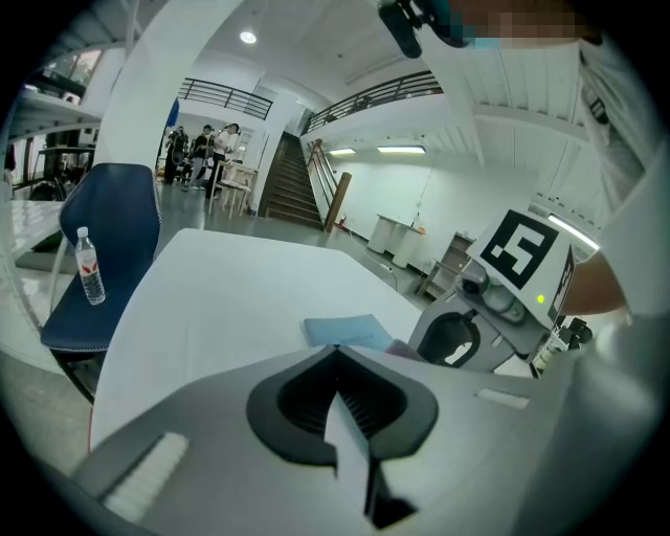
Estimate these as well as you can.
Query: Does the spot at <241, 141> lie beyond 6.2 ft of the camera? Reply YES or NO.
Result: YES
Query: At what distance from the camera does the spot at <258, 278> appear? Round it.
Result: about 1 ft
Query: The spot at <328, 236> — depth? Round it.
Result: about 9 ft
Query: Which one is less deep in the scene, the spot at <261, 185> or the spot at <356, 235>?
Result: the spot at <261, 185>
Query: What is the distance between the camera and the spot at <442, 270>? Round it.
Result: about 8 ft
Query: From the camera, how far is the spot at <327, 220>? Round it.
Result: about 10 ft
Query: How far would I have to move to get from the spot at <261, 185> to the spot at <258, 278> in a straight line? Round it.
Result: about 8 ft
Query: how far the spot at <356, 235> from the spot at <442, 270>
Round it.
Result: about 7 ft
